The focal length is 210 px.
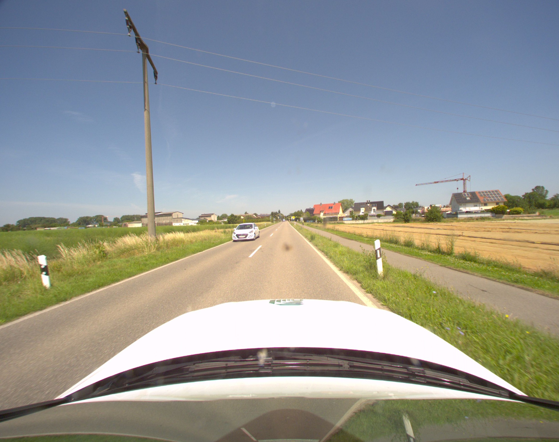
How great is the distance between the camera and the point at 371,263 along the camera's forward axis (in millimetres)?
5733

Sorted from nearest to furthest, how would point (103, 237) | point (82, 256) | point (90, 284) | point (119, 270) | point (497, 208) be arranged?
point (90, 284), point (119, 270), point (82, 256), point (103, 237), point (497, 208)

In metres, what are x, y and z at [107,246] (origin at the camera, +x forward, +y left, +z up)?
(10.27, 8.65, -1.28)

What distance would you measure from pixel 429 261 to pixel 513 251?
6.21 m

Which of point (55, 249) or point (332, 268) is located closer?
point (332, 268)

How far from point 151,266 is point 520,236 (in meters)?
27.9

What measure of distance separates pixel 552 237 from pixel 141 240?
30.4m

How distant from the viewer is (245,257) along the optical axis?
338 inches

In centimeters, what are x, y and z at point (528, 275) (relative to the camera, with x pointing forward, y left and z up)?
(628, -736, -166)

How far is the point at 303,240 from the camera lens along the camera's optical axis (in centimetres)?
1582

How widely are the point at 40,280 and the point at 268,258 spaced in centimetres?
670

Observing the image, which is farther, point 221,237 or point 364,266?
point 221,237

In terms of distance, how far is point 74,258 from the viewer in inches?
341

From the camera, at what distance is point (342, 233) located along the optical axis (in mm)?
25631

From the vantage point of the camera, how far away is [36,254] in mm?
8860

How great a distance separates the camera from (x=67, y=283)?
530 cm

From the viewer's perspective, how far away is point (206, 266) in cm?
735

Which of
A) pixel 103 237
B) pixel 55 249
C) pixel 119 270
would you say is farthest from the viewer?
pixel 103 237

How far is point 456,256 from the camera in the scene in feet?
31.1

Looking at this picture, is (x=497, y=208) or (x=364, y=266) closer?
(x=364, y=266)

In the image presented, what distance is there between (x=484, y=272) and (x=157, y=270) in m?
11.0

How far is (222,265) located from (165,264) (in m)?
2.71

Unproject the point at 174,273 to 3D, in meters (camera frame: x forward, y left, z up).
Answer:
(6.55, 3.40, -1.67)
